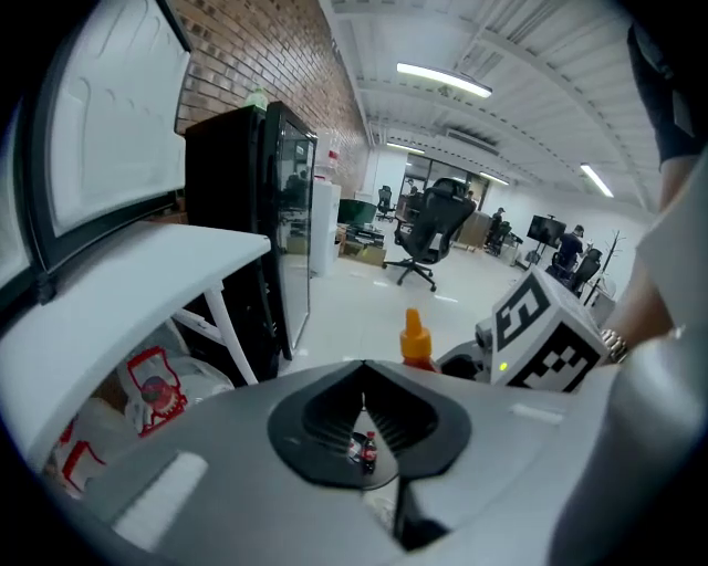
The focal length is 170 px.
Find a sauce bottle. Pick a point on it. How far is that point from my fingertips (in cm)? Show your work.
Where the fingertips would meet: pixel (370, 356), depth ≈ 11.0 cm
Sauce bottle: pixel (416, 341), depth ≈ 14.2 cm
Forward = object depth − fingertip depth = 14.2 − 11.0 = 3.2 cm
Right of the fingertips ≈ 4.5 cm
Down from the fingertips ≈ 0.2 cm
Straight-line distance = √(forward² + right² + down²) = √(3.2² + 4.5² + 0.2²) = 5.5 cm
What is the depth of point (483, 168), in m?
3.744
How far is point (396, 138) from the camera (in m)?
3.832
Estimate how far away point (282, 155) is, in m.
0.382
